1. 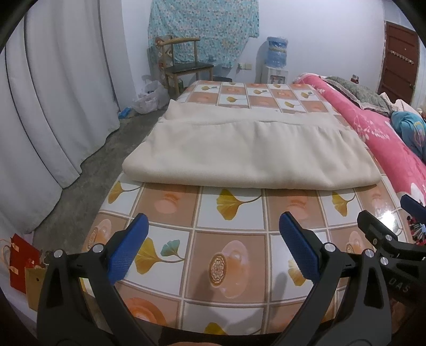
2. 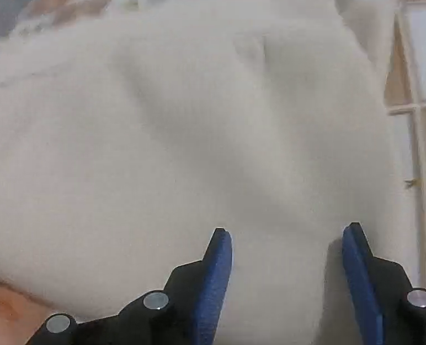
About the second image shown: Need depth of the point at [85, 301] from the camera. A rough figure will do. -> Roughly 15 centimetres from the viewpoint.
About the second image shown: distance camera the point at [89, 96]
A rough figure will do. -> 19 centimetres.
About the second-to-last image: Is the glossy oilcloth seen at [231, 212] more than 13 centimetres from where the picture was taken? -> yes
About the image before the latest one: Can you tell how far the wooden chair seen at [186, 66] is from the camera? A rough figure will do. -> Roughly 138 centimetres.
